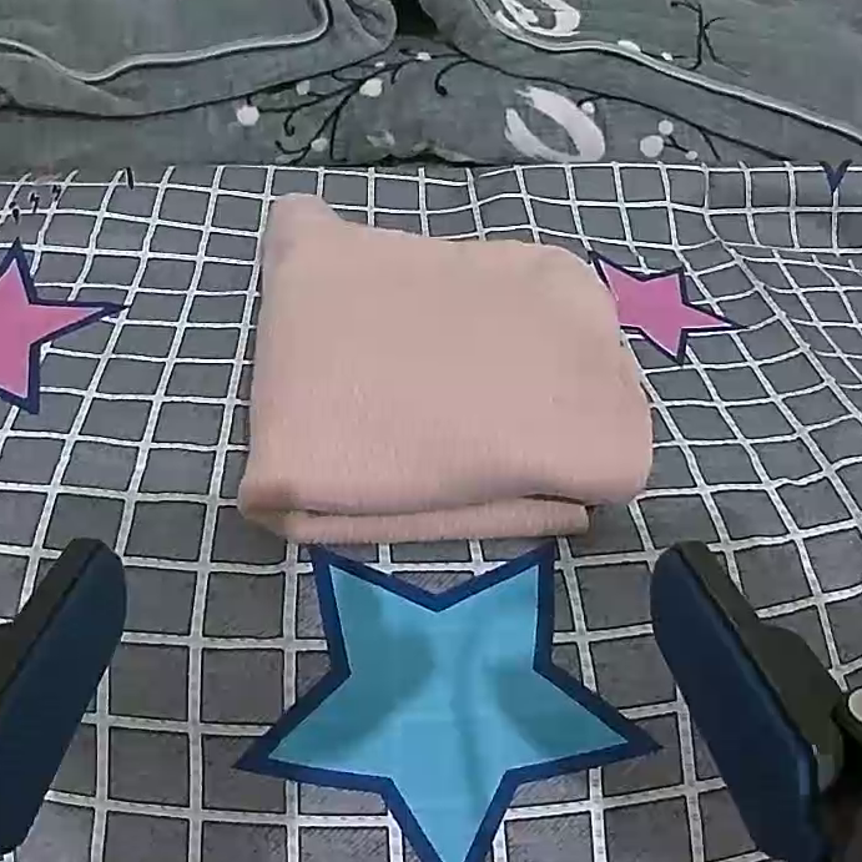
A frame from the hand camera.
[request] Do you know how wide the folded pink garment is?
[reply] The real-world width of the folded pink garment is close to 19.5cm.
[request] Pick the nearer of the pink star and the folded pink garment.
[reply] Between the pink star and the folded pink garment, the one closer to the camera is the folded pink garment.
